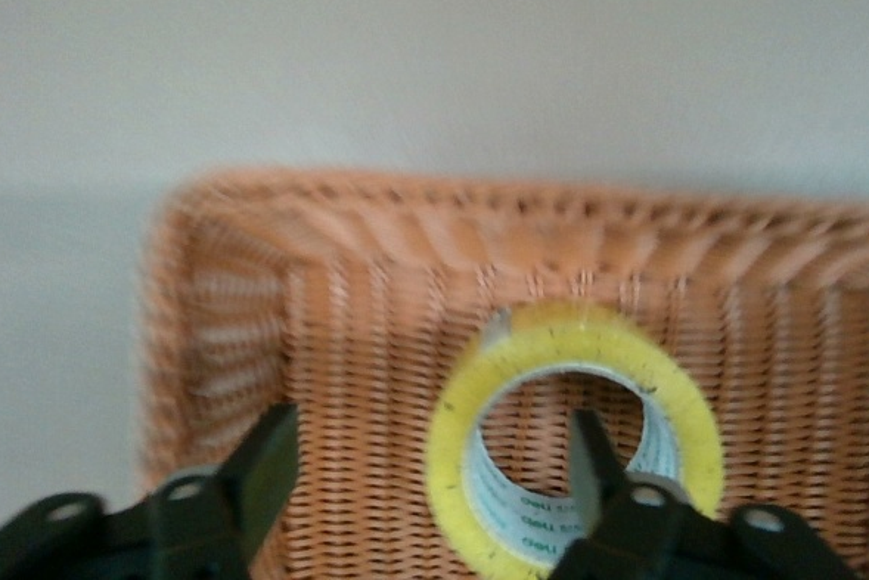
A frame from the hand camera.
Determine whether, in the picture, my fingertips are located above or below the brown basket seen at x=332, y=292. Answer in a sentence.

The fingertips appear below the brown basket seen at x=332, y=292 in the picture.

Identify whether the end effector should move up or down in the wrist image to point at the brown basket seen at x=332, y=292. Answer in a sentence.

The answer is up.

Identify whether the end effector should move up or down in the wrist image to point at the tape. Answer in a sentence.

The answer is down.

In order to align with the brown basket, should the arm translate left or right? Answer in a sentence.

It's left for the brown basket.

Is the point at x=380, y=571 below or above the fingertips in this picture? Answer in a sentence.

In the picture, the point at x=380, y=571 is below the fingertips.

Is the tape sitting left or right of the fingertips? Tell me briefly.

Easy: right.

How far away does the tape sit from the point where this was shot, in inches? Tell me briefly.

Approximately 9.0 inches.

